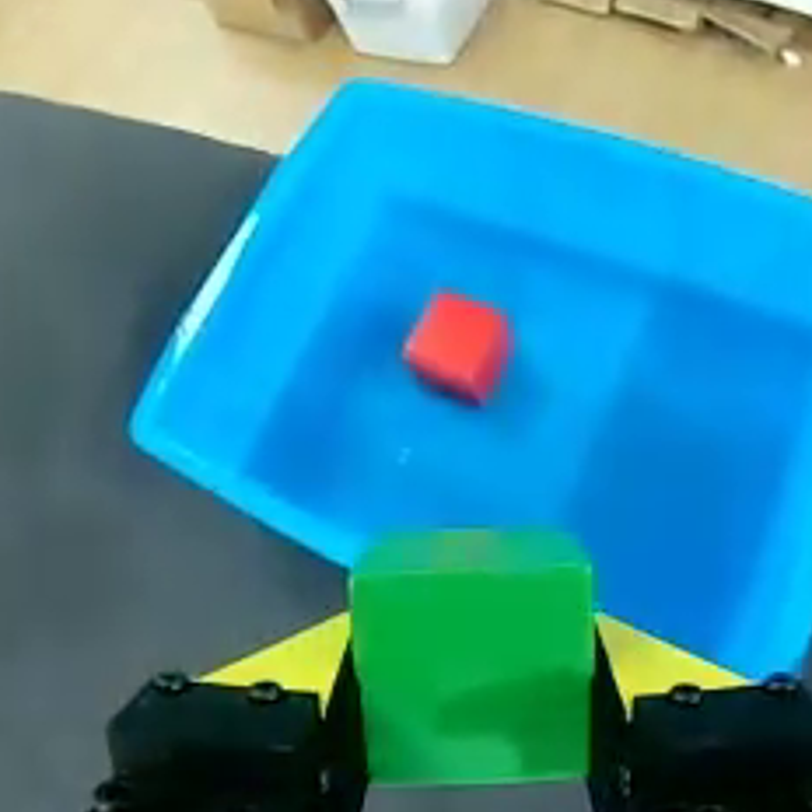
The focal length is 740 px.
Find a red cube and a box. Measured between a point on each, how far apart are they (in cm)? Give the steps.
Red cube: at (460, 348), depth ≈ 26.8 cm
Box: at (239, 421), depth ≈ 28.3 cm
Offset across the image ≈ 9.5 cm
Depth offset = 28.3 - 26.8 = 1.5 cm
Distance = sqrt(offset across the image^2 + depth offset^2) = sqrt(9.5^2 + 1.5^2) = 9.6 cm
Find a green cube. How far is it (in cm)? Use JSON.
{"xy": [474, 652], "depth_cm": 9.6}
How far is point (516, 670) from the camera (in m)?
0.097
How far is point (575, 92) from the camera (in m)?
1.300
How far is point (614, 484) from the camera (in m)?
0.271
